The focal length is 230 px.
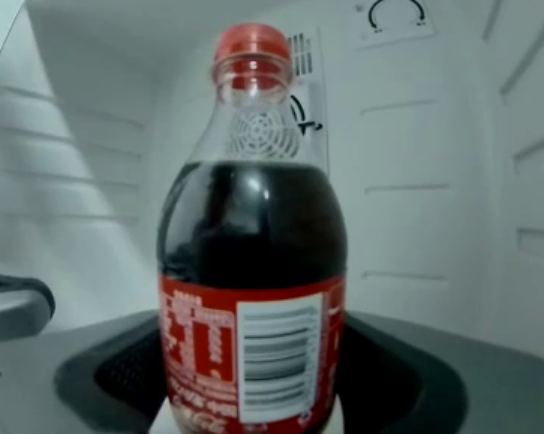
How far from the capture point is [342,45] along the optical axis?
16.6 centimetres

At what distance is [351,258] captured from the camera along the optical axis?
0.169m

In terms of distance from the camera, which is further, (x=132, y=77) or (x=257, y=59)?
(x=132, y=77)

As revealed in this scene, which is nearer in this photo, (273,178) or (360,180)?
(273,178)

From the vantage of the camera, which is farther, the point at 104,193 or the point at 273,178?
the point at 104,193

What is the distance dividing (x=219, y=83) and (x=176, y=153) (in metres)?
0.219

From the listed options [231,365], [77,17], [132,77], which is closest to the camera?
[231,365]

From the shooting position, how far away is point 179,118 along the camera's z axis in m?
0.258

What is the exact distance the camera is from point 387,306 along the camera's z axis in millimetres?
157

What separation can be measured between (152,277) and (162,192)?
4.66 inches

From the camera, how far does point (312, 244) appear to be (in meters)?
0.058

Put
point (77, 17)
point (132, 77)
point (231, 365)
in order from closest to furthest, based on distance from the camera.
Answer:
point (231, 365) → point (77, 17) → point (132, 77)

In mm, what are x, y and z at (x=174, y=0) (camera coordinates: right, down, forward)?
(-92, -214, 154)

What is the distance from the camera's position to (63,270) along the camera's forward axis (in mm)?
181

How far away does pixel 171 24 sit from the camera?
184mm

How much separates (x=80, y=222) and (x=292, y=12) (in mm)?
319

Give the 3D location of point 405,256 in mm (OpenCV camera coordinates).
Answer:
(95, 29, 152)

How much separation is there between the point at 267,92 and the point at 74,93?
0.249 meters

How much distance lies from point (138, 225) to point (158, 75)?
0.208 m

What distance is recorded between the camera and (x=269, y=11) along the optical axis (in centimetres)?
18.2

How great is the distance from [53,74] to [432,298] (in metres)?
0.394

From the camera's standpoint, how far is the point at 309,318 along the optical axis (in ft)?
0.184

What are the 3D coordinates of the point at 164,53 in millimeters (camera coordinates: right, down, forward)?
(-133, -206, 223)
